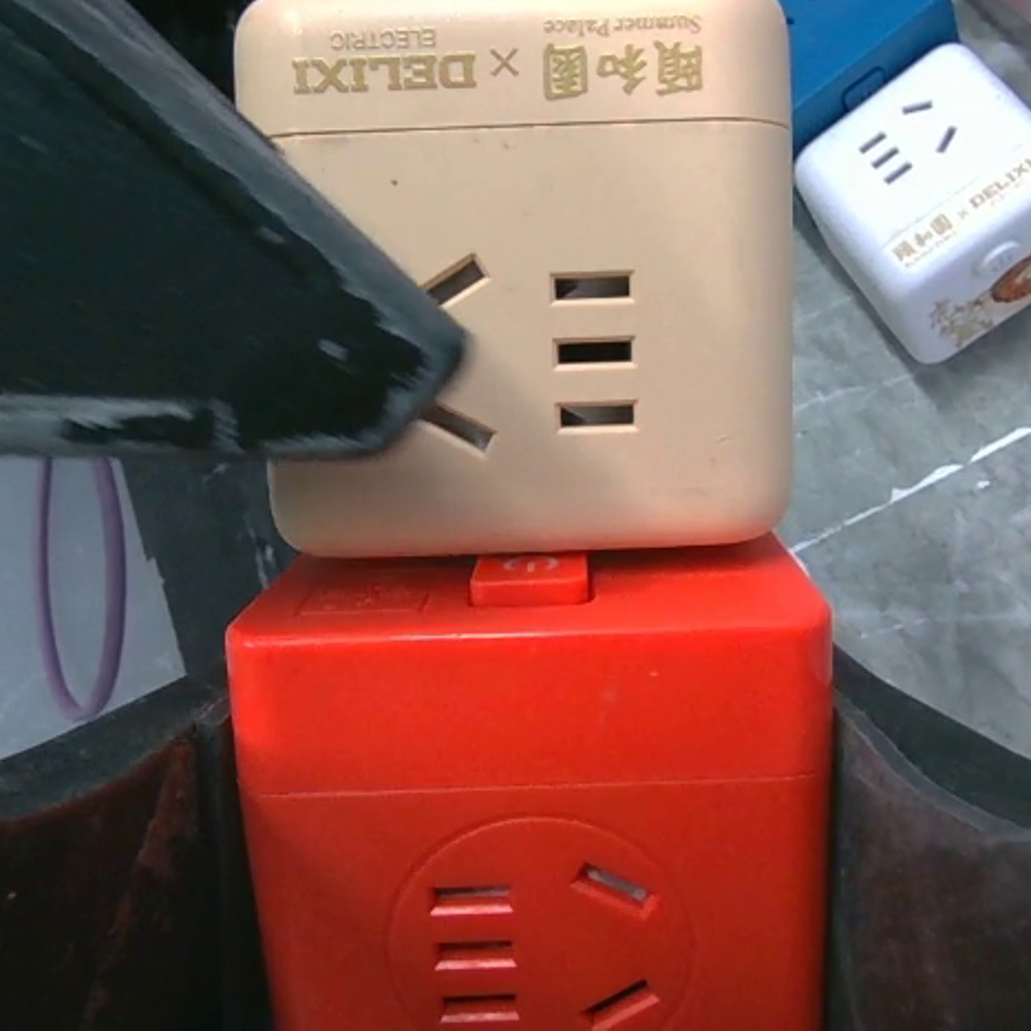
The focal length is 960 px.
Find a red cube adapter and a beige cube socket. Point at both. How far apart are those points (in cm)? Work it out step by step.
Red cube adapter: pixel (533, 723), depth ≈ 8.9 cm
Beige cube socket: pixel (533, 124), depth ≈ 9.1 cm
Offset in the image plane ≈ 5.6 cm
Depth offset = 9.1 - 8.9 = 0.2 cm
Distance = √(offset in the image plane² + depth offset²) = √(5.6² + 0.2²) = 5.6 cm
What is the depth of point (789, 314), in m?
0.10
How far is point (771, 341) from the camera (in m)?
0.10
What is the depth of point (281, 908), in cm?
9.1
